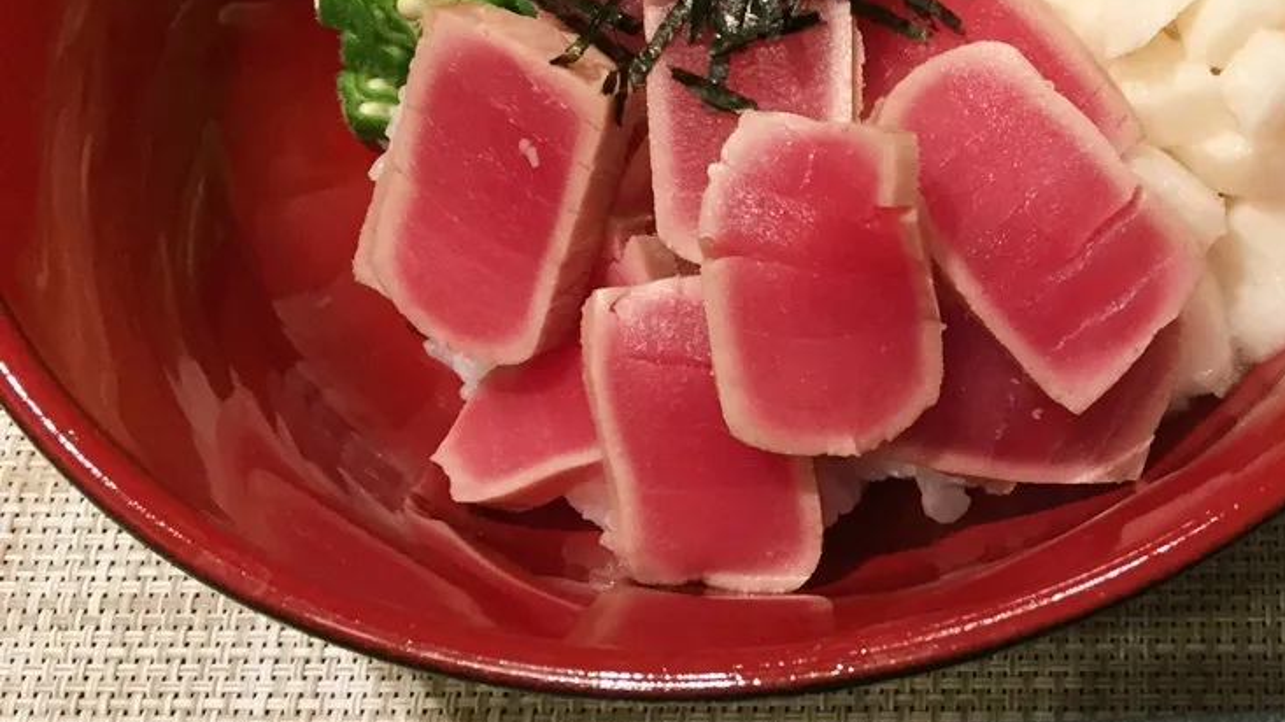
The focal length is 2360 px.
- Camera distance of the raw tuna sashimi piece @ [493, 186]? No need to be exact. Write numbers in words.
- twenty-five centimetres
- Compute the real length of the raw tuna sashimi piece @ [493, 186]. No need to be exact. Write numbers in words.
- four centimetres
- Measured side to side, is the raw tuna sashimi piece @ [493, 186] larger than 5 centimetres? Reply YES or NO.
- NO
